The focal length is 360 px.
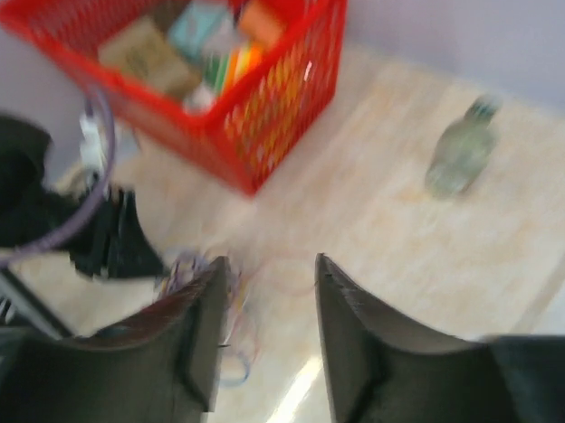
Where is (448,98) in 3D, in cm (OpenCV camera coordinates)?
(29.0, -19.7, 61.8)

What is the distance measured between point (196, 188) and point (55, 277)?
0.909 ft

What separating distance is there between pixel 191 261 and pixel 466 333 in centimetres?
40.0

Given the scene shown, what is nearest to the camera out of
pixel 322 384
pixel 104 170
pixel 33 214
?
pixel 33 214

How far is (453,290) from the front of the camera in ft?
1.549

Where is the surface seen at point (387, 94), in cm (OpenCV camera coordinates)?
(19.1, -21.3, 64.5)

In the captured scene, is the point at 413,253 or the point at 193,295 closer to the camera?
the point at 193,295

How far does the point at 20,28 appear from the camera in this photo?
500 mm

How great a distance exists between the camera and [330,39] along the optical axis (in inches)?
18.82

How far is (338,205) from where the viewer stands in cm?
55.9

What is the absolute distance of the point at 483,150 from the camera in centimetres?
42.8

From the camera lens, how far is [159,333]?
0.072 meters

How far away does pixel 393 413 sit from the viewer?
6.3cm

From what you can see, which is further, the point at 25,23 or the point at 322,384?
the point at 25,23

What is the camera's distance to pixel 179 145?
565 millimetres

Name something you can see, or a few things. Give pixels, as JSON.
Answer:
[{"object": "cables", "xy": [186, 271]}]

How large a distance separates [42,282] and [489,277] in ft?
2.263

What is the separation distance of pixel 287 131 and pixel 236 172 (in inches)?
4.62
